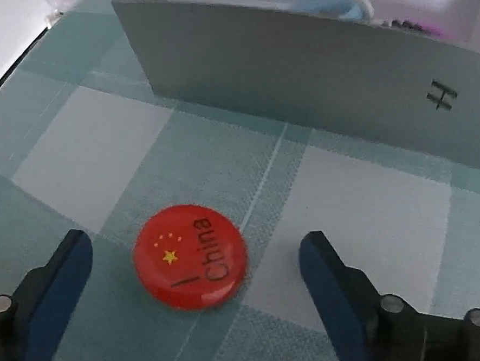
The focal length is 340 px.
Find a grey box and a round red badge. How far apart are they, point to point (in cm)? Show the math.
Grey box: pixel (340, 75), depth ~ 11.5 cm
Round red badge: pixel (190, 264), depth ~ 11.7 cm
Gap in the image plane ~ 8.9 cm
Depth gap = 11.7 - 11.5 = 0.2 cm
Total distance = sqrt(gap in the image plane**2 + depth gap**2) = sqrt(8.9**2 + 0.2**2) = 8.9 cm
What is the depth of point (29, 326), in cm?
6.2
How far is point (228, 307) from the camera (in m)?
0.12
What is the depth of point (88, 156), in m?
0.17
